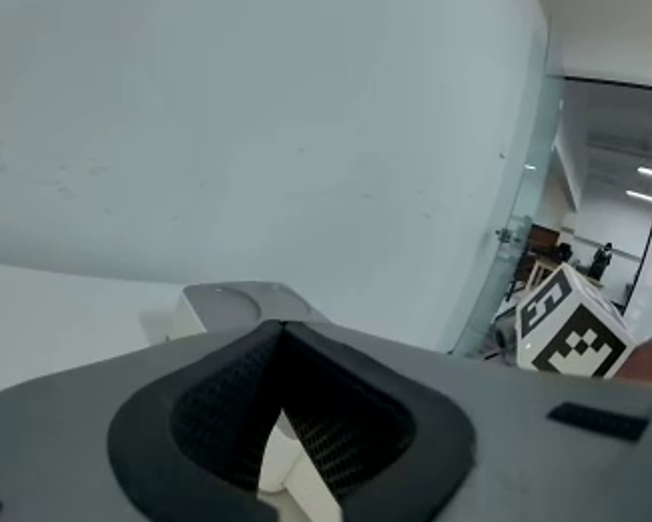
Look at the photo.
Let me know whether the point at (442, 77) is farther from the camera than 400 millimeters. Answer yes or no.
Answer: yes
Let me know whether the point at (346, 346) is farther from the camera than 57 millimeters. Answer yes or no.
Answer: yes
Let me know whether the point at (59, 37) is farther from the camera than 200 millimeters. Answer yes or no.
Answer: yes
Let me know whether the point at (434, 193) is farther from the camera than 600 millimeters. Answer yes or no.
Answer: yes
